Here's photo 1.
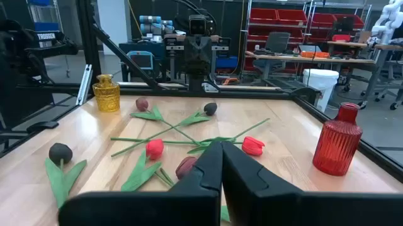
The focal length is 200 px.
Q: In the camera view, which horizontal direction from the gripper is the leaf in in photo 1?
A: left
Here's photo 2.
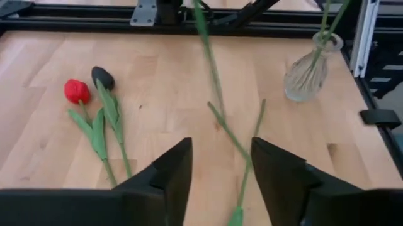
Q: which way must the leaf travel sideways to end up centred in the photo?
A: right
